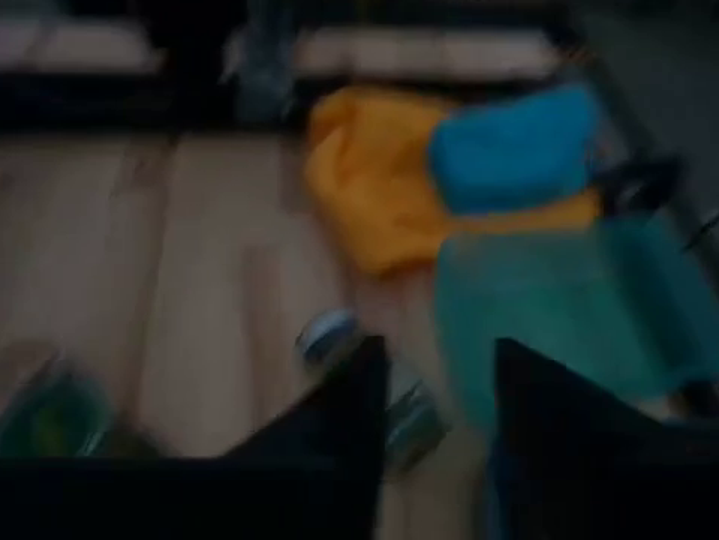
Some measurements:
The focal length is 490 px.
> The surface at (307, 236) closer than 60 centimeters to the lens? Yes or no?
Yes.
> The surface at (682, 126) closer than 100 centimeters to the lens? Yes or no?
No.
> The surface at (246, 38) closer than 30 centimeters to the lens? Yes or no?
No.
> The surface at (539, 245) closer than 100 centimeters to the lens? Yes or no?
Yes.
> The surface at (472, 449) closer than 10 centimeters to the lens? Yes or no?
No.
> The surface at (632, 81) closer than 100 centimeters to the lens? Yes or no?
No.
